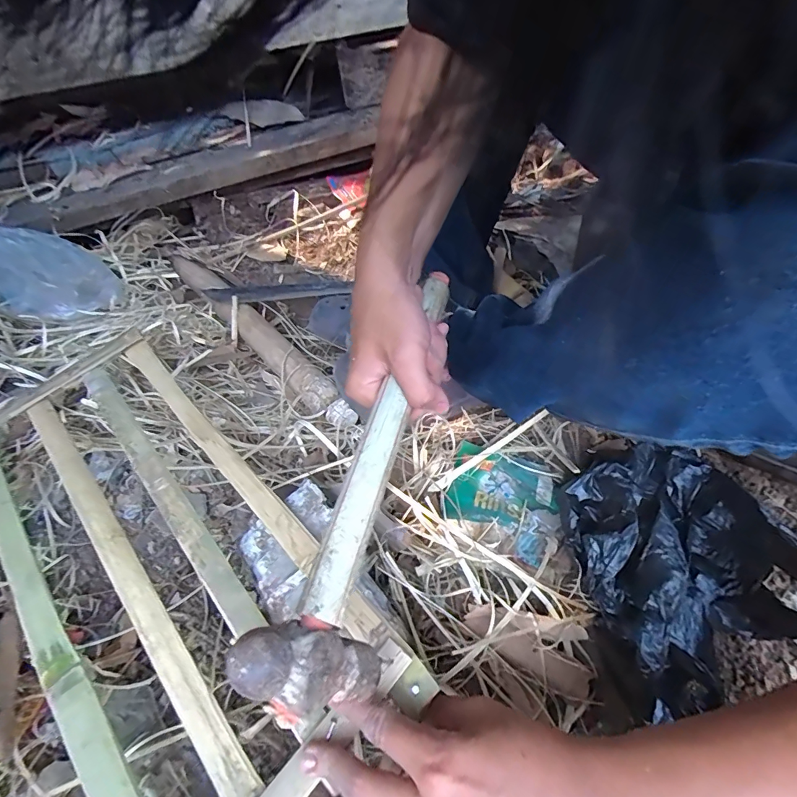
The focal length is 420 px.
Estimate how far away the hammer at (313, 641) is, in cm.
26.7
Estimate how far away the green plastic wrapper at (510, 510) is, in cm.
43.2
